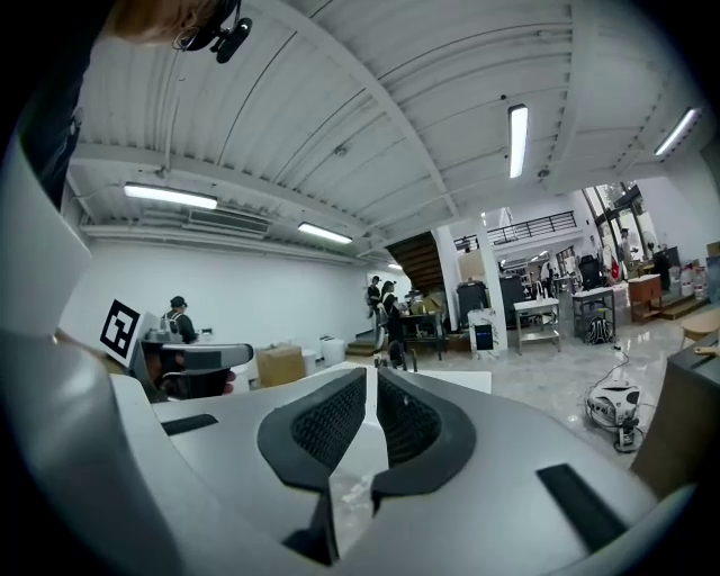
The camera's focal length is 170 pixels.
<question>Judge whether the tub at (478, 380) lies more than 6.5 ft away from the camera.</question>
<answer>no</answer>
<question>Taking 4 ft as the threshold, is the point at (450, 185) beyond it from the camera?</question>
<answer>yes</answer>
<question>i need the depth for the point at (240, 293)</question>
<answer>about 9.0 ft</answer>
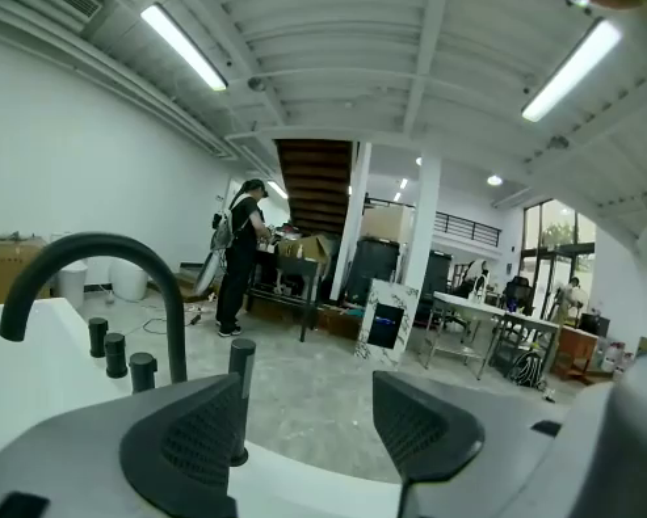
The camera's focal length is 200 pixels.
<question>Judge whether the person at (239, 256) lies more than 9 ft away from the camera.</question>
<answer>no</answer>
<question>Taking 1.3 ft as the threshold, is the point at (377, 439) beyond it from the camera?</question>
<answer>yes</answer>
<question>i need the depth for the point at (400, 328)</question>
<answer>about 6.0 ft</answer>
